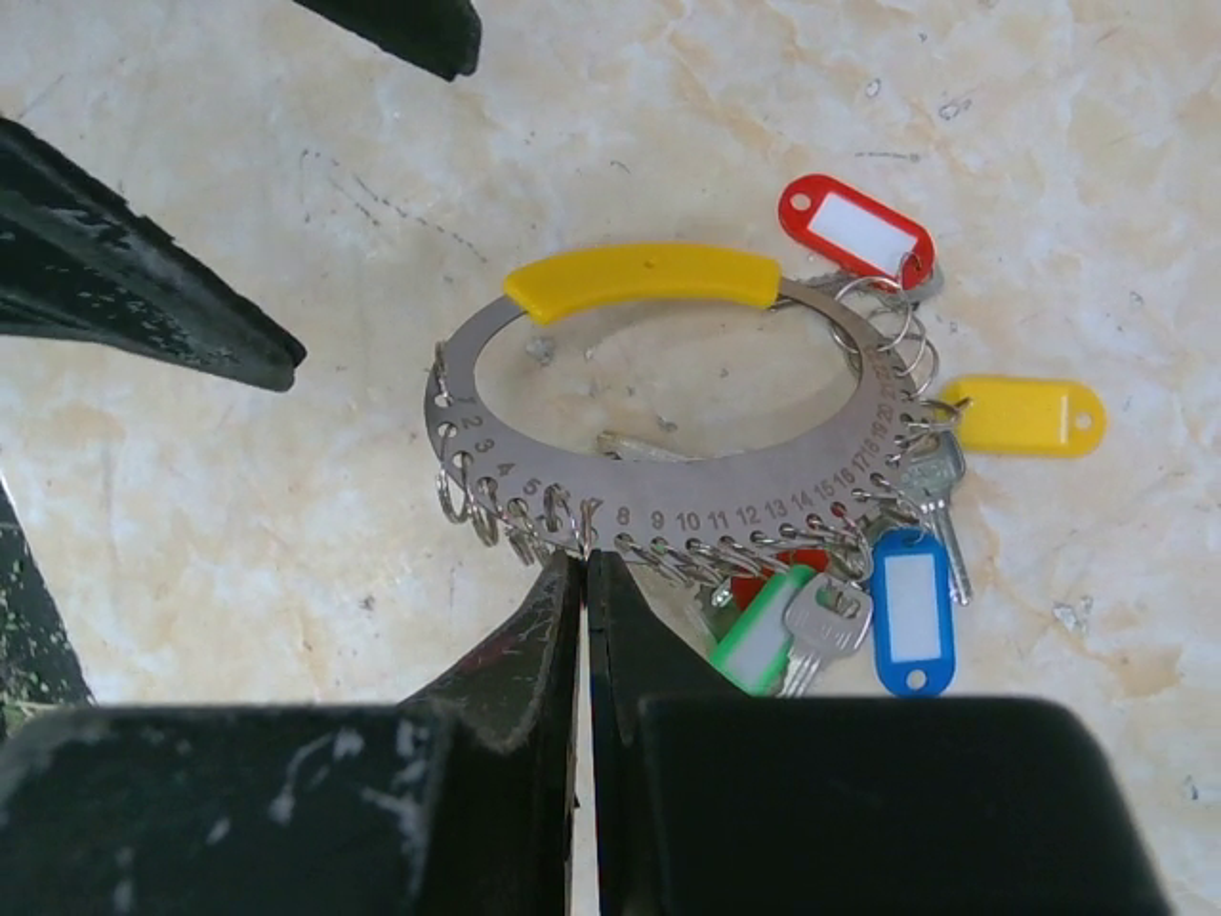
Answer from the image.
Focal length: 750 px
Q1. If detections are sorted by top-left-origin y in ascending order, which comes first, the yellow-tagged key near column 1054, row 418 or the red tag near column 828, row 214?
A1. the red tag

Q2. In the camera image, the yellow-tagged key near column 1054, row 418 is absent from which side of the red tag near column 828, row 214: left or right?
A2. left

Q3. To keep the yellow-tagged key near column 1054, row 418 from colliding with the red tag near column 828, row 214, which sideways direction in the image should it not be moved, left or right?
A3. left

